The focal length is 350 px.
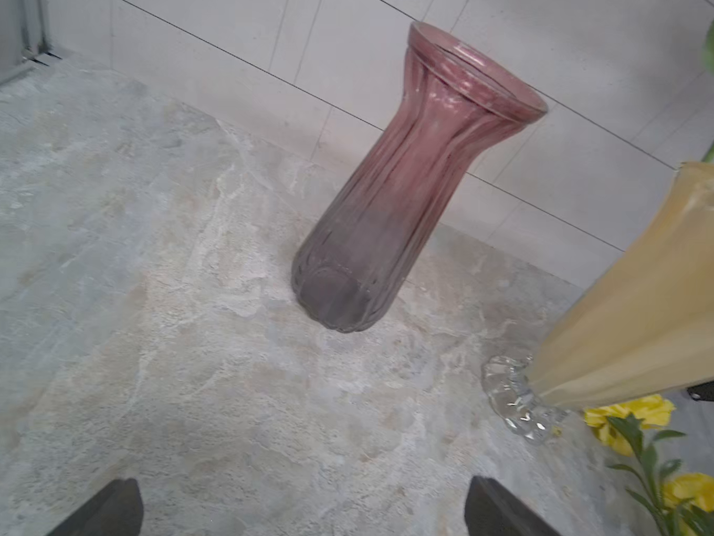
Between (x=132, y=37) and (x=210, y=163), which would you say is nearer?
(x=210, y=163)

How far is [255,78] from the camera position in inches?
18.39

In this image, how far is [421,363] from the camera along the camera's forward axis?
13.93 inches

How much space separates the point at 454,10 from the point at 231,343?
42.7 cm

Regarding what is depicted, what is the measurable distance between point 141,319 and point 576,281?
700 mm

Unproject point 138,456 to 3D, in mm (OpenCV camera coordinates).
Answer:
(-131, 106, 190)

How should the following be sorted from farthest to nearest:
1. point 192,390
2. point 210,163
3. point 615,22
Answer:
1. point 615,22
2. point 210,163
3. point 192,390

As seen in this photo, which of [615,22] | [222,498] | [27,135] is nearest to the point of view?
[222,498]

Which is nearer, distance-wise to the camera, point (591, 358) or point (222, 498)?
point (222, 498)

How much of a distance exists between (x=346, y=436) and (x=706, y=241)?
25.4 cm

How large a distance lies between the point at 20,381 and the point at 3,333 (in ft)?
0.12

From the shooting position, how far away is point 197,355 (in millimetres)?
248

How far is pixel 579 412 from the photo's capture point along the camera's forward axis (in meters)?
0.42

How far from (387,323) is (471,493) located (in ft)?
0.90

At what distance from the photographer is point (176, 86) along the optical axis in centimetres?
46.7

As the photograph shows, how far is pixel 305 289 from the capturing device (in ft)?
1.04

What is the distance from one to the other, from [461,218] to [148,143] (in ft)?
1.51

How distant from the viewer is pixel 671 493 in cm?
36.7

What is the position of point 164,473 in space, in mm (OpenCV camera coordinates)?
(-115, 115, 191)

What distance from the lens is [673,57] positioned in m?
0.49

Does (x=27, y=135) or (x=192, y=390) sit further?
(x=27, y=135)

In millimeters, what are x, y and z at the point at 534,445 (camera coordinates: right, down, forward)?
(165, 159, 355)

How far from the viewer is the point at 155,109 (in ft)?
1.39
